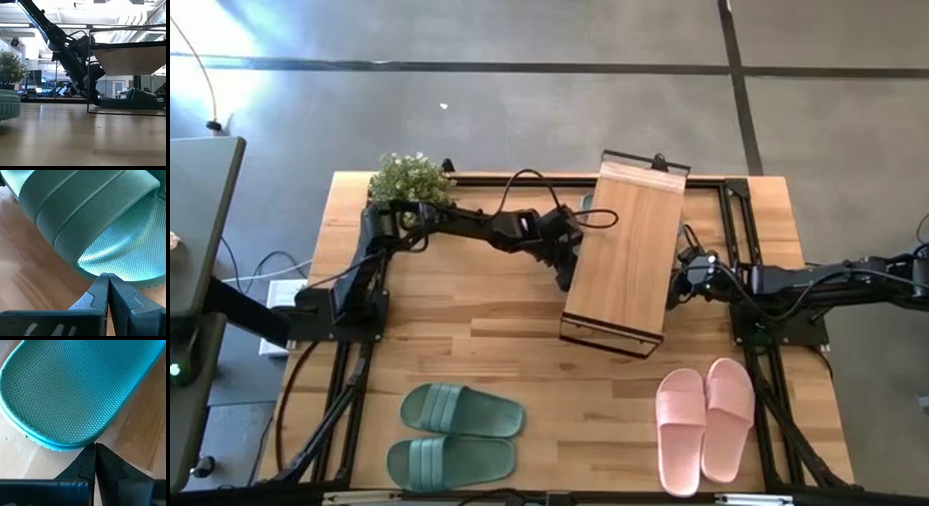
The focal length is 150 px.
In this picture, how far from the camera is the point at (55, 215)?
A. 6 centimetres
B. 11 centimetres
B.
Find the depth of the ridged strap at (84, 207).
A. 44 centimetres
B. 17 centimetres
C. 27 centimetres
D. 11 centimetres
D.
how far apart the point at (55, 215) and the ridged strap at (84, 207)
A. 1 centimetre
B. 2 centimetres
B.
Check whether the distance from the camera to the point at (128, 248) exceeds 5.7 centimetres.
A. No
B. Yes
B.
